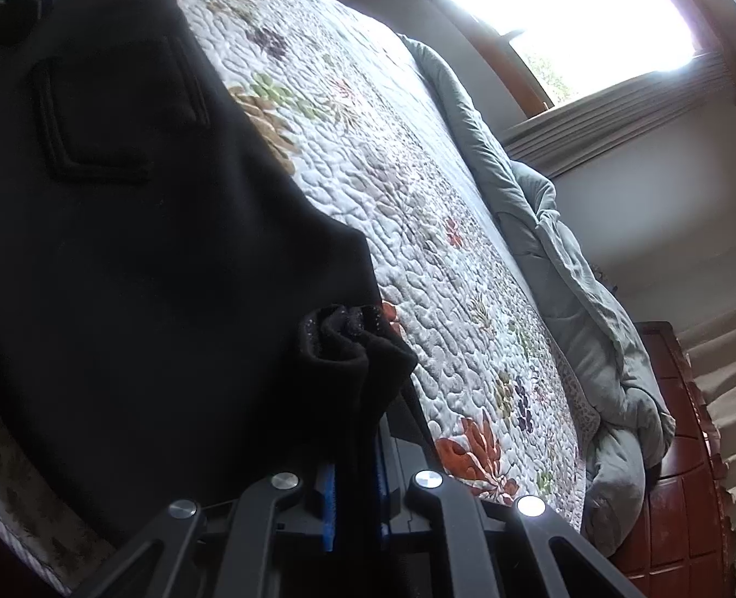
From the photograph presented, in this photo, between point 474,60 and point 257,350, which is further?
point 474,60

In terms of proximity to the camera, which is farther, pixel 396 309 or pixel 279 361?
pixel 396 309

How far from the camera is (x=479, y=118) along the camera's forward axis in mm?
1193

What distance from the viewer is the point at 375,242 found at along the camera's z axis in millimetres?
298

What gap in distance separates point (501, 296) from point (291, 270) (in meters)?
0.49

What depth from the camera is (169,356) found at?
0.12 meters

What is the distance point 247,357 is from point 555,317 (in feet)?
2.86

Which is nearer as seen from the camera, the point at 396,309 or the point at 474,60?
the point at 396,309

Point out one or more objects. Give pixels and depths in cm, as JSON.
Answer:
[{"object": "pants", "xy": [136, 285], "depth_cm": 11.8}]

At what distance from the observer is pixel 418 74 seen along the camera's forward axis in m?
1.12

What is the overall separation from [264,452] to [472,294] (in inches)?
14.18

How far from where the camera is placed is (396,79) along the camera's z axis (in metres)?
0.87

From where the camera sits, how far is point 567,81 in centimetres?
150.8

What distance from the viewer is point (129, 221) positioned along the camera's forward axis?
0.12 m

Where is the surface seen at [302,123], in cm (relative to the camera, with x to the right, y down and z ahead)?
(-6.2, -17.5, 29.4)

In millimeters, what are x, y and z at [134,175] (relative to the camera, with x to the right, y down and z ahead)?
(-112, -64, 126)

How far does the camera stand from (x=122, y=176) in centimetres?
12.1

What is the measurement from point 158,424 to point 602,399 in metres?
0.93
